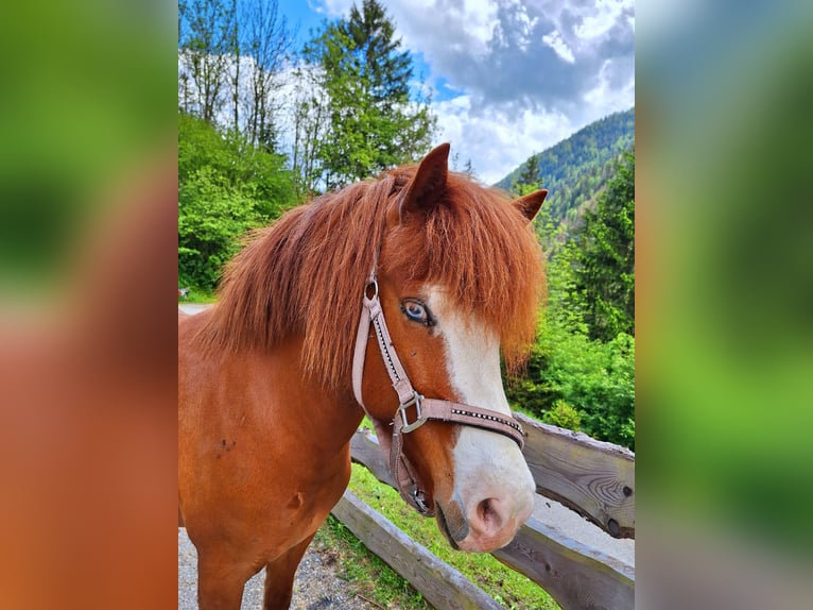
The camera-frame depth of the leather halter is 73 cm.
